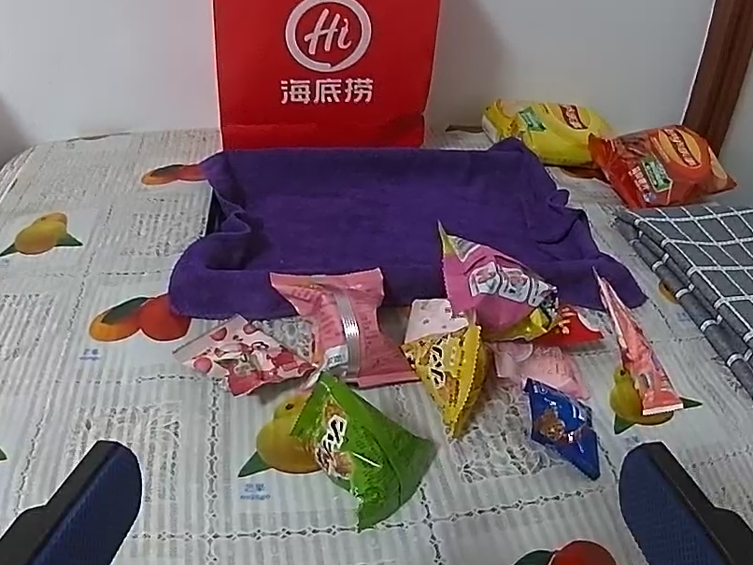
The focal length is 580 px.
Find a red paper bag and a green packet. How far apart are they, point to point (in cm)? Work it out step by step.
Red paper bag: pixel (326, 2), depth ≈ 50.8 cm
Green packet: pixel (362, 449), depth ≈ 29.2 cm
Gap across the image ≈ 36.2 cm
Depth gap = 50.8 - 29.2 = 21.6 cm
Total distance = sqrt(gap across the image^2 + depth gap^2) = sqrt(36.2^2 + 21.6^2) = 42.2 cm
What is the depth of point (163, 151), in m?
0.635
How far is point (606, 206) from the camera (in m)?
0.604
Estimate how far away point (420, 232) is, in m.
0.531
